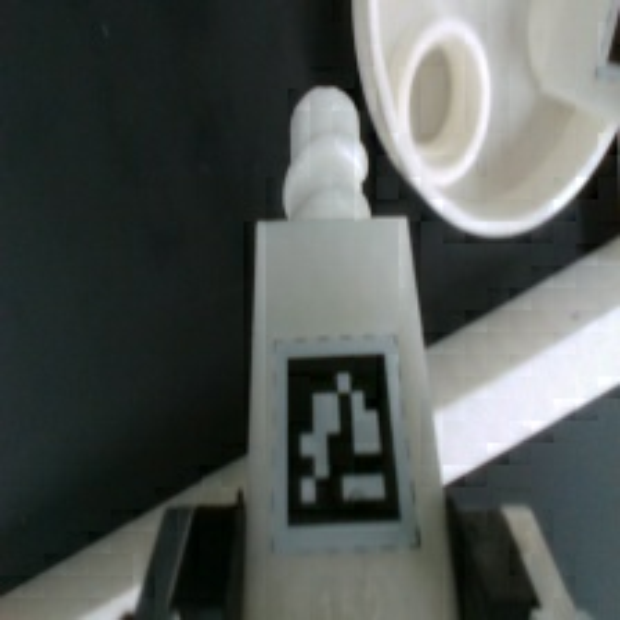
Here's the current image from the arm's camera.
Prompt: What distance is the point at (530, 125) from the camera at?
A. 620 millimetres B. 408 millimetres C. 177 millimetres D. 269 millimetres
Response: C.

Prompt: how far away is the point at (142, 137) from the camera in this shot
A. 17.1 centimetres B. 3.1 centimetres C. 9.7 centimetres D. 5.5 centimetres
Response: A.

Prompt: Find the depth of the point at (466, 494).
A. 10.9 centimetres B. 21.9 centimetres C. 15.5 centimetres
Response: B.

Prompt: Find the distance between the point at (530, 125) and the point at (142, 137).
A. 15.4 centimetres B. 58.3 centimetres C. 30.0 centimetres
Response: A.

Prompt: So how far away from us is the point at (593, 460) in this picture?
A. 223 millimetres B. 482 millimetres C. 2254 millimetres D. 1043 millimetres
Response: A.

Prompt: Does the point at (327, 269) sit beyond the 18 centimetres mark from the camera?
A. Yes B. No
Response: B.

